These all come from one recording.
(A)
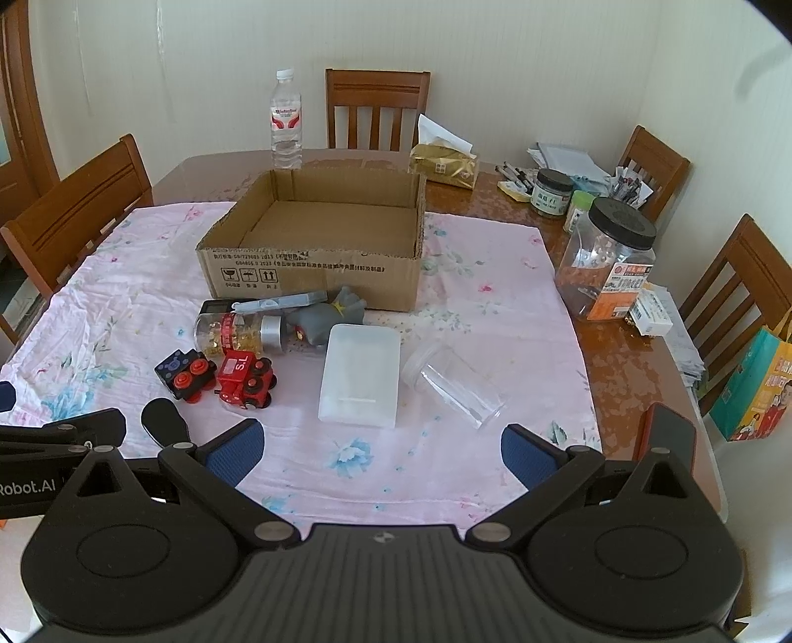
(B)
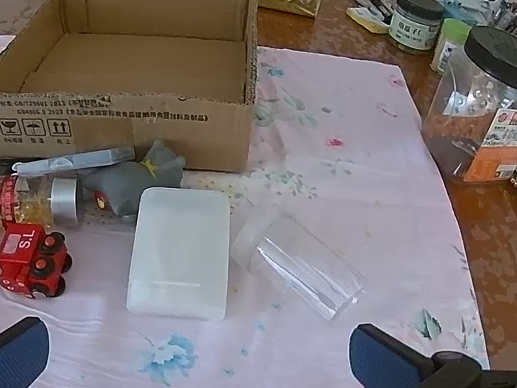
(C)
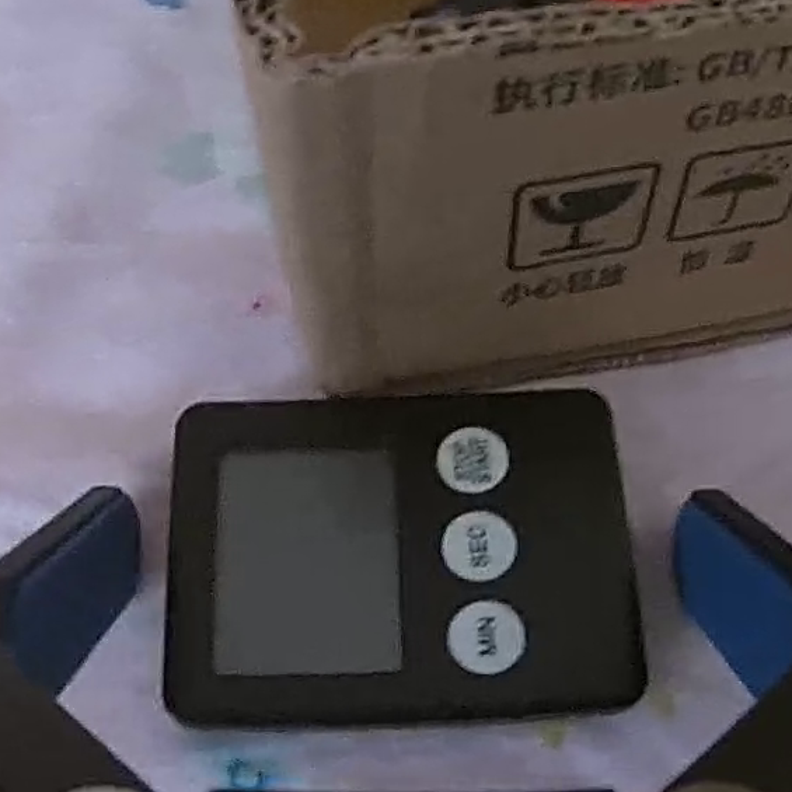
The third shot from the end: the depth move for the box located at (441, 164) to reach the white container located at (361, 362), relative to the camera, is closer
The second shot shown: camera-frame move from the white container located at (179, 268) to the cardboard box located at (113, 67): 8.5 centimetres to the left, 20.2 centimetres up and 20.9 centimetres forward
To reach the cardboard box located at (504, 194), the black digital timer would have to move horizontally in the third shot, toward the right.
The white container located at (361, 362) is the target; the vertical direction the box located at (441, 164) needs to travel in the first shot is down.
